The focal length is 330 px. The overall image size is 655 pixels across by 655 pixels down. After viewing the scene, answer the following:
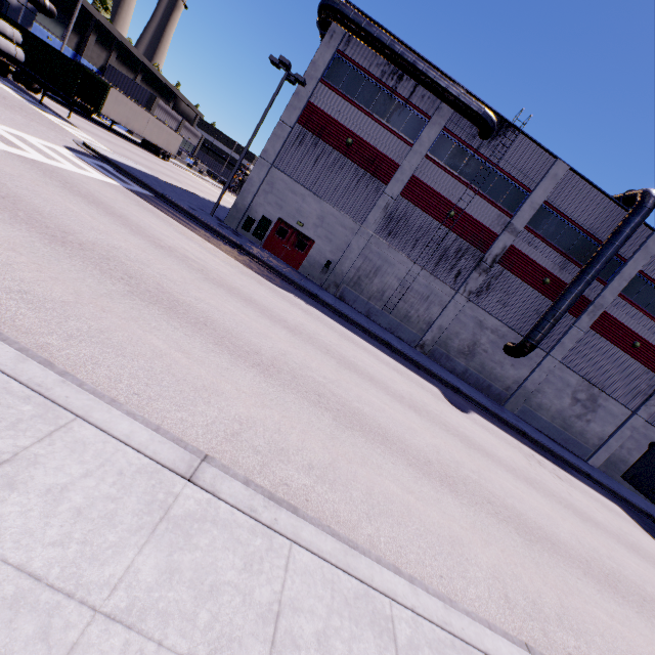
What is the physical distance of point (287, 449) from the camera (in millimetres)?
5188

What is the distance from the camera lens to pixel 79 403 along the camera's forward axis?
3346 millimetres

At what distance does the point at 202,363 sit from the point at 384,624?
4513 mm

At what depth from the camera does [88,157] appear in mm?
16172

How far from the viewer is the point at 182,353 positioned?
5.83 meters

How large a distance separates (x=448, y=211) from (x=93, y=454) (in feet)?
75.2

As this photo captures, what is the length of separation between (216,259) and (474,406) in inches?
619

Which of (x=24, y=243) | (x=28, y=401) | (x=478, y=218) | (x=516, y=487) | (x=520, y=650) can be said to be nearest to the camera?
(x=28, y=401)

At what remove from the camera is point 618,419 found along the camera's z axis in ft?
79.3

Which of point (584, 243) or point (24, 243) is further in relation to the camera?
point (584, 243)

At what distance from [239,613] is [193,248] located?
40.5 feet

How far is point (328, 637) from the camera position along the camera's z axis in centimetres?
281

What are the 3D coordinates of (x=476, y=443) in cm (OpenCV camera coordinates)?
(549, 428, 1208)

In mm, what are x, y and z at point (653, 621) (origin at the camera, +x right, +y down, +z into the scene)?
(7581, 6844, 7617)

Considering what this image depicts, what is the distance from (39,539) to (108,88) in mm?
29550

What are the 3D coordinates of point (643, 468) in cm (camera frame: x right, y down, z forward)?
(1838, 819, 1906)

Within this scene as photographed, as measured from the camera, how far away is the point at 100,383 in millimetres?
4145

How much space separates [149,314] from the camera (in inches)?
250

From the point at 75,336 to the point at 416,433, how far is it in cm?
817

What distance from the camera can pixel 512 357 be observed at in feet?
77.4

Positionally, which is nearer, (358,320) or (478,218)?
(358,320)

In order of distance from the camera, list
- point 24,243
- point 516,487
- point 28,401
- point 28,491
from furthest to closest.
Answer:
point 516,487 → point 24,243 → point 28,401 → point 28,491

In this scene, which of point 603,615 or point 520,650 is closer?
point 520,650
